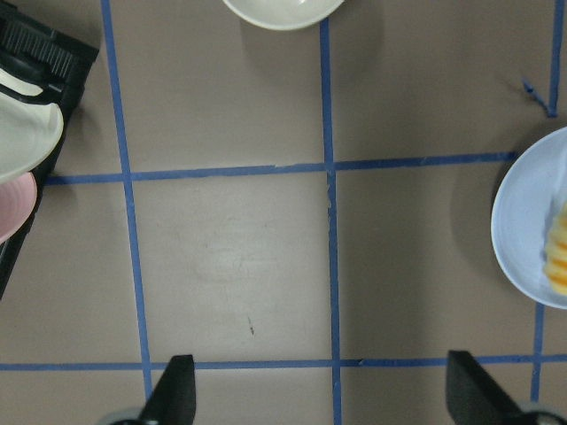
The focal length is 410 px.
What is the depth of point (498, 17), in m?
0.43
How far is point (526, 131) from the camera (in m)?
0.45
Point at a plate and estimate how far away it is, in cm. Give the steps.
Location: (532, 192)
Edges: (528, 149), (528, 296)
Apparent size = 296 - 149 = 147 px
Physical size ≈ 16.0 cm
Distance from the camera = focal length · physical size / apparent size = 410 · 16.0 / 147 = 44.6 cm
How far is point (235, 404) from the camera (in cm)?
52.4
